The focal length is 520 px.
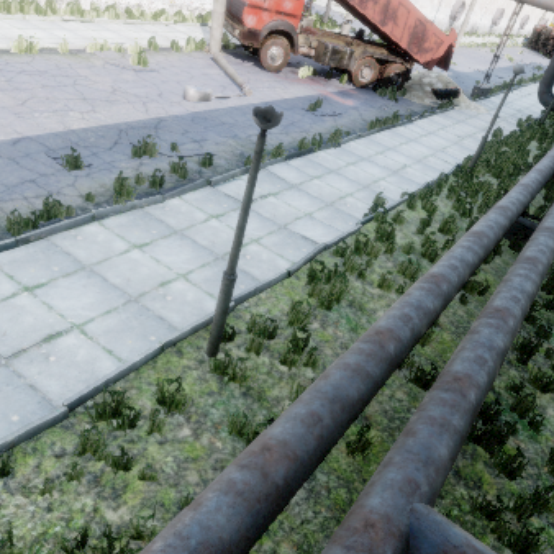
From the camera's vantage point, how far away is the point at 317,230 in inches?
430

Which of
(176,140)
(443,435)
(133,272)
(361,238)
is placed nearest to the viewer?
(443,435)

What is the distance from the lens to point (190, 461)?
5657mm

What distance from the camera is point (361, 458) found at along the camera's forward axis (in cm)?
625

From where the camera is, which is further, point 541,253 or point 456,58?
point 456,58

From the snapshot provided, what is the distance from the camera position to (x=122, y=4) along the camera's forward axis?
78.8ft

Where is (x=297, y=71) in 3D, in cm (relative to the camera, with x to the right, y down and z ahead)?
(91, -896, 2328)

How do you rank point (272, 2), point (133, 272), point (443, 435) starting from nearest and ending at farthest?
1. point (443, 435)
2. point (133, 272)
3. point (272, 2)

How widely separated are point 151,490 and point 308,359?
2831mm

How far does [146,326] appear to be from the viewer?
7277mm

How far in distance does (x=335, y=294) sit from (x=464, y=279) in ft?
6.90

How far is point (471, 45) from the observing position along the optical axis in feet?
171

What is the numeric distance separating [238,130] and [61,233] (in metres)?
7.58

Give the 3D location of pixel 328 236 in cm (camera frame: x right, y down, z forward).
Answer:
(106, -80, 1075)

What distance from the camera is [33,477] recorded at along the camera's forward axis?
509cm

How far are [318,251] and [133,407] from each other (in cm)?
535

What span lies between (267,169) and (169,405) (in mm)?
8132

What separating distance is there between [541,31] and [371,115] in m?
64.6

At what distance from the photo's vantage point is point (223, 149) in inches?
529

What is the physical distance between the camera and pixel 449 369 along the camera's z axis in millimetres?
6137

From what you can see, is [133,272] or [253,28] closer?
[133,272]

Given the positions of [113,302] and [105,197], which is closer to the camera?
[113,302]

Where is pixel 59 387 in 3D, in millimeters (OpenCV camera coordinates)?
(-2506, 1289, 6065)
